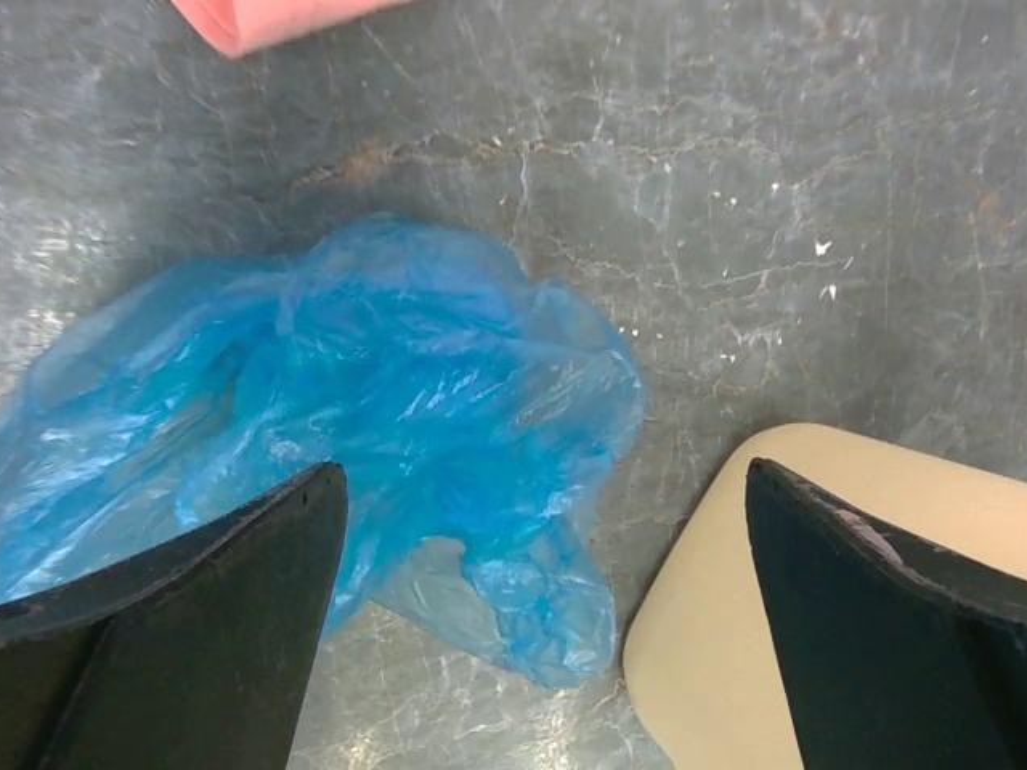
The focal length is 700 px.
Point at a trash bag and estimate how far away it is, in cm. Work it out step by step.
Position in the image: (377, 353)
Edge pixels: (5, 403), (611, 465)
Span in the image = sqrt((611 - 5)^2 + (465 - 403)^2) = 609 px
Real span: about 15.5 cm
Depth = focal length * real span / span in the image = 700 * 15.5 / 609 = 17.8 cm
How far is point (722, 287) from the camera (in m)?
0.327
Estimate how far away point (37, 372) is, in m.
0.175
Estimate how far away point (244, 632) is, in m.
0.098
